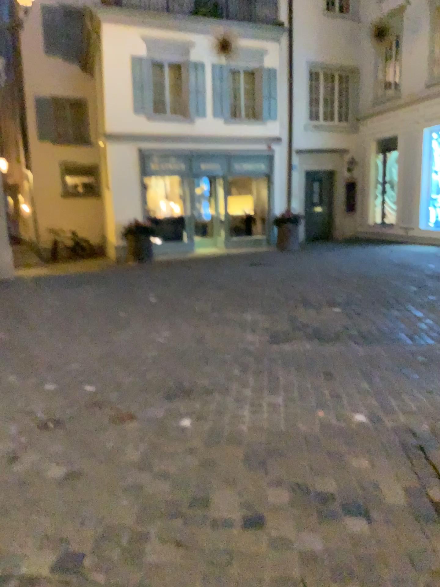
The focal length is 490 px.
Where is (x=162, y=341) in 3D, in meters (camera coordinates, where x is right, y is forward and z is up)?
(-0.53, 4.64, -0.52)

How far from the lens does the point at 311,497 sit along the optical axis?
214 cm

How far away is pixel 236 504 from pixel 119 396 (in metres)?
1.41

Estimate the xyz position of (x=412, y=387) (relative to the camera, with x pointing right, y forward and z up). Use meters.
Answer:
(1.31, 3.32, -0.68)

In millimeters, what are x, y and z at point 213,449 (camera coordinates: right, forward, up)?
(-31, 2553, -843)

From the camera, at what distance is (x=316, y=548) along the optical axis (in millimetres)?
1845

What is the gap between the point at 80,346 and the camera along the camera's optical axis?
4.55 metres

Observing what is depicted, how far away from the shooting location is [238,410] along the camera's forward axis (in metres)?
3.02

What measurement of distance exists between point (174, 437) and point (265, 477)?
0.61m

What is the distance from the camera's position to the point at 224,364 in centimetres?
391

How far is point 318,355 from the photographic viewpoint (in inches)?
161

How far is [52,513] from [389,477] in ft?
4.95

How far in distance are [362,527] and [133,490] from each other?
39.3 inches

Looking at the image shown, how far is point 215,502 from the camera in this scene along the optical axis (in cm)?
213

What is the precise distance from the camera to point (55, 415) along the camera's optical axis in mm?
3020

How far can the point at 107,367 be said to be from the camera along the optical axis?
3.94 meters

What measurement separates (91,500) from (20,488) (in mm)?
367
